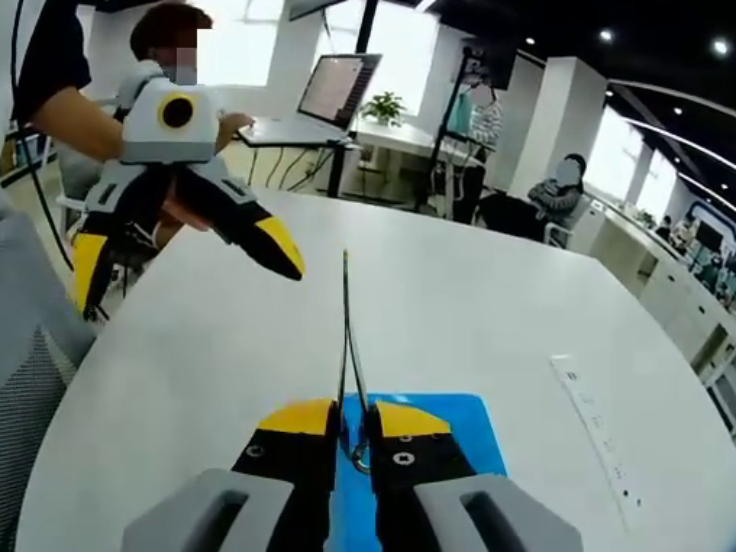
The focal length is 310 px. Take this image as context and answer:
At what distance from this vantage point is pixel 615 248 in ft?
7.25

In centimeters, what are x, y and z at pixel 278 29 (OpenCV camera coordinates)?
(-119.2, -337.0, 305.2)

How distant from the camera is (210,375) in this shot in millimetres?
245

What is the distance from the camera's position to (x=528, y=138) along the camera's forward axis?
3612mm

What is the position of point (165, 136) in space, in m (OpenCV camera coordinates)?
(-0.141, -0.096, 0.163)

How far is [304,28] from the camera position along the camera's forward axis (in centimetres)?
308.6

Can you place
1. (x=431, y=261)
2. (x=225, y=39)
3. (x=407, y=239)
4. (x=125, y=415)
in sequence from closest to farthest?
(x=125, y=415) → (x=431, y=261) → (x=407, y=239) → (x=225, y=39)

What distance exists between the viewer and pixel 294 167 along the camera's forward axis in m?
3.37

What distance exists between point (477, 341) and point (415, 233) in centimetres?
29.9

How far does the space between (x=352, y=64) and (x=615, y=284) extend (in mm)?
1003

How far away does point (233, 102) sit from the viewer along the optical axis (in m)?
3.54

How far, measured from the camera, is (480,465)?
0.20 meters

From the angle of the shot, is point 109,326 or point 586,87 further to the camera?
point 586,87

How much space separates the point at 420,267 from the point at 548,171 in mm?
3828

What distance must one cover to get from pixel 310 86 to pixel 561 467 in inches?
42.48

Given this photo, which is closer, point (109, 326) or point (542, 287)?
point (109, 326)

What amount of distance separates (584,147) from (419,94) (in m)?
2.43

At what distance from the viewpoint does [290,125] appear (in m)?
0.77

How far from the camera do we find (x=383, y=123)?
2.77 m

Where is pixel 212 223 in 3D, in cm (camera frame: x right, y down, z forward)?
(-12.0, -4.0, 21.3)

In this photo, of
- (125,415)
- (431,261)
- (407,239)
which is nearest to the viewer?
(125,415)

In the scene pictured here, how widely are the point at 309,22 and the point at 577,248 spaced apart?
14.080 feet
